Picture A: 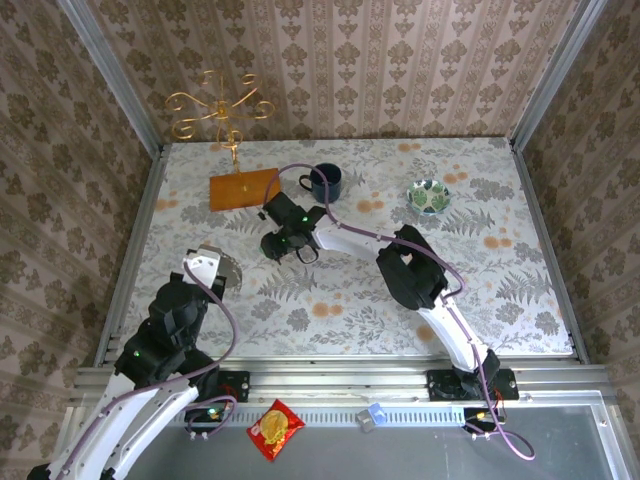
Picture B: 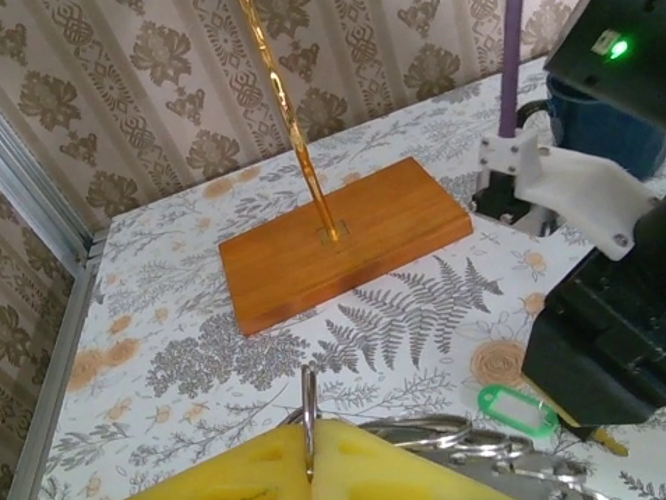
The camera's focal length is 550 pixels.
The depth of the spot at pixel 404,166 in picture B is 53.3 centimeters.
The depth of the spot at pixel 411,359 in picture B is 39.0 centimeters.
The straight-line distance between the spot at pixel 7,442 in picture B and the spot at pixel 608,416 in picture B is 50.4 centimeters.
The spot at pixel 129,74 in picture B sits 59.6 centimeters from the camera.
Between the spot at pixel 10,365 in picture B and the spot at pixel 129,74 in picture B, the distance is 33.5 centimeters.
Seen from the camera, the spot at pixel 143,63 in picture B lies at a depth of 59.1 centimeters.
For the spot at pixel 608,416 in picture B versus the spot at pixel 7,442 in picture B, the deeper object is the spot at pixel 7,442 in picture B.
